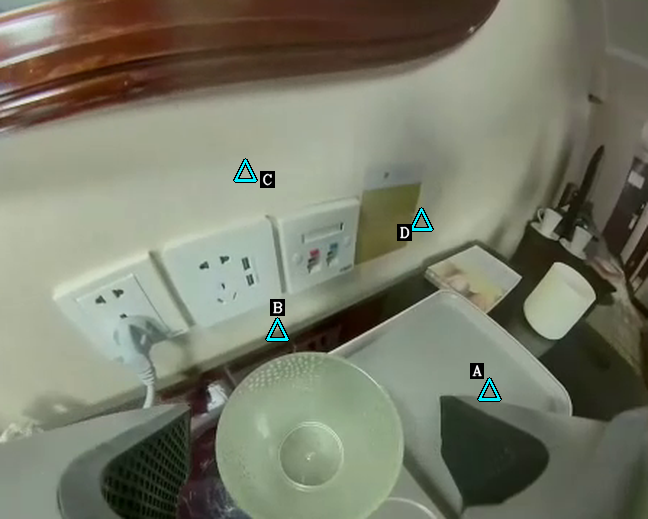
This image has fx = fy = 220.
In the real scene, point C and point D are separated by 251 millimetres, point to point.
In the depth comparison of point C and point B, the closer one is point C.
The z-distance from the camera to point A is 177 millimetres.
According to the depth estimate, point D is 309 millimetres from the camera.
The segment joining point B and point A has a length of 255 millimetres.
